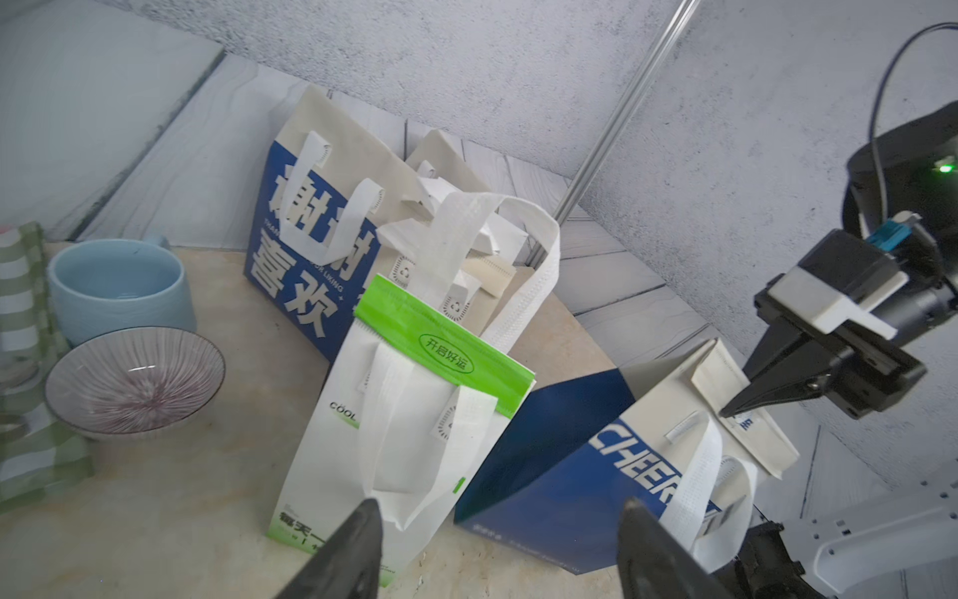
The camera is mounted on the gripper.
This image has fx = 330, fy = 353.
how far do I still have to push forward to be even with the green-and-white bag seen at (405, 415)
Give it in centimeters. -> 9.8 centimeters
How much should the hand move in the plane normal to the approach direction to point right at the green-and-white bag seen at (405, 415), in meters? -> 0.053 meters left / 0.059 meters down
